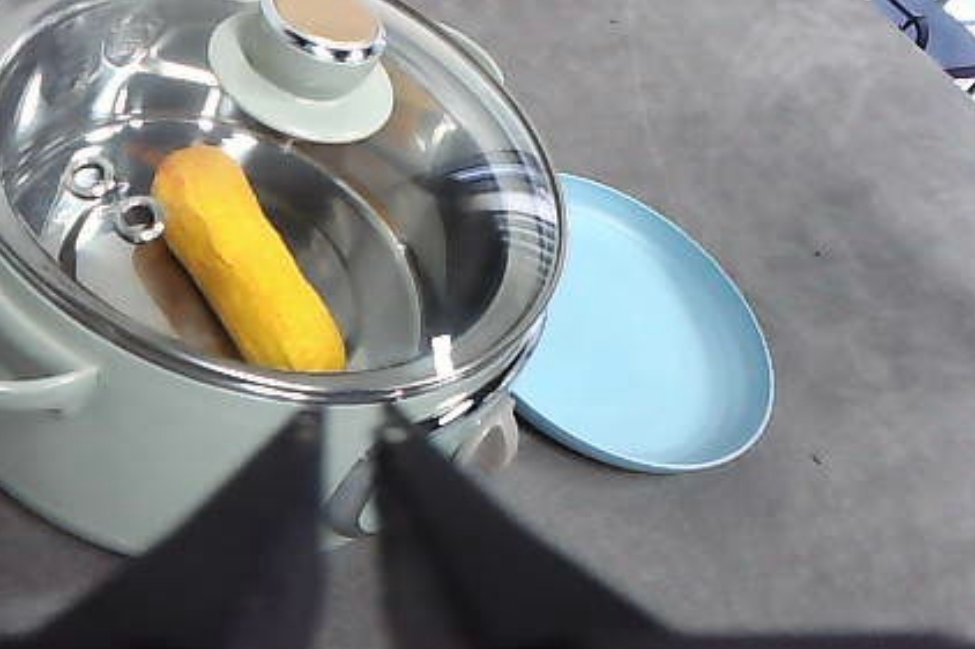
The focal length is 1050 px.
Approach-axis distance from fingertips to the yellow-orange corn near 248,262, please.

~29.1 centimetres

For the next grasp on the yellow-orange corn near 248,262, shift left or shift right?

left

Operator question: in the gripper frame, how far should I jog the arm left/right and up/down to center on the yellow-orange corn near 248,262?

4.3 centimetres left; 9.4 centimetres down

